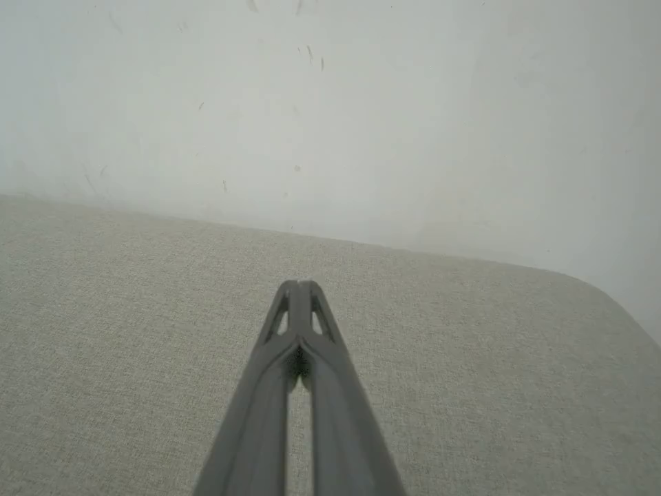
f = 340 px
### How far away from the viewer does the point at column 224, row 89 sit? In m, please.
About 0.488 metres.

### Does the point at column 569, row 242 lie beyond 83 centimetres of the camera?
Nope.

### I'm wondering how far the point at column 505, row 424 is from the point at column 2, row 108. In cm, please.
About 83.5 centimetres.

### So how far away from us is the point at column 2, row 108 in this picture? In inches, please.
About 20.6 inches.

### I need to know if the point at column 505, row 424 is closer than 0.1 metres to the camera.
Nope.

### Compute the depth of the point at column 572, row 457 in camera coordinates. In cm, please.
About 24.3 centimetres.

